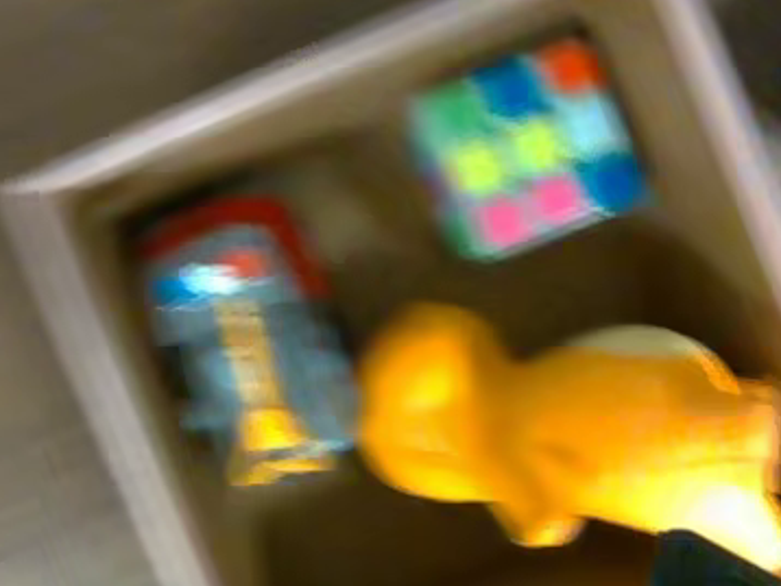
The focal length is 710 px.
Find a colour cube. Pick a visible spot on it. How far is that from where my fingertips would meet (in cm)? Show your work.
Where the fingertips would meet: at (314, 573), depth ≈ 9.5 cm
Colour cube: at (526, 147), depth ≈ 22.8 cm
Ahead = object depth - fingertip depth = 22.8 - 9.5 = 13.3 cm
Right of the fingertips ≈ 6.7 cm
Down from the fingertips ≈ -9.0 cm
Total distance = sqrt(ahead^2 + right^2 + down^2) = sqrt(13.3^2 + 6.7^2 + (-9.0)^2) = 17.4 cm
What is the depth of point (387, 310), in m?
0.290
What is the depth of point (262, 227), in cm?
23.5
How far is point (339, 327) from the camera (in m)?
0.290
